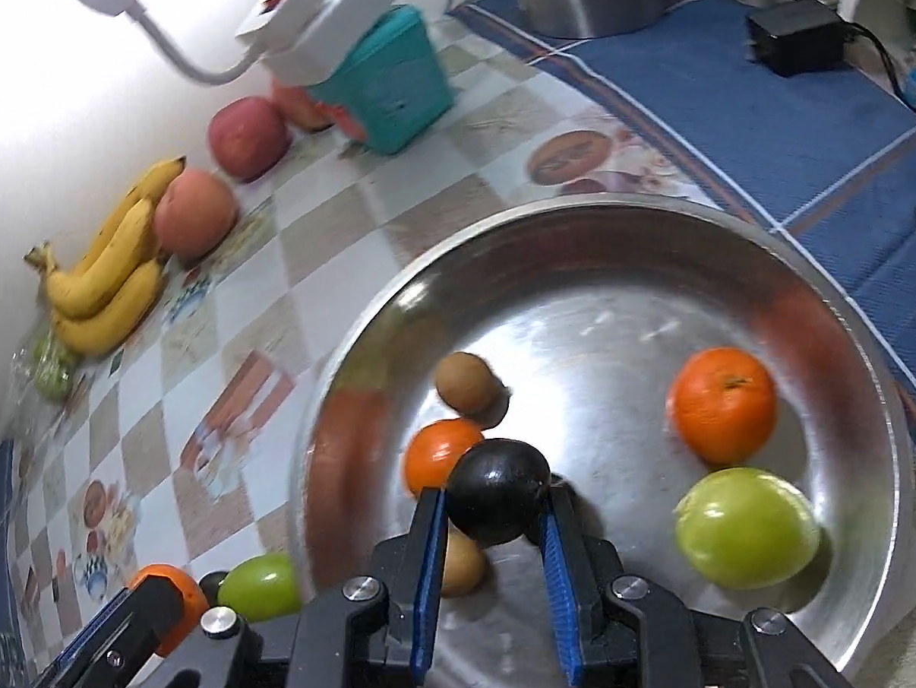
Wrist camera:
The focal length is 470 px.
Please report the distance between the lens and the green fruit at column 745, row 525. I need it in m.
0.119
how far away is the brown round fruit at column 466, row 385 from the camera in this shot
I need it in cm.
18.4
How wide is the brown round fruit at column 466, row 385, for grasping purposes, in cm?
2.7
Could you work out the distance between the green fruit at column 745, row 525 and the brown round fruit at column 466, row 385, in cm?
11.5
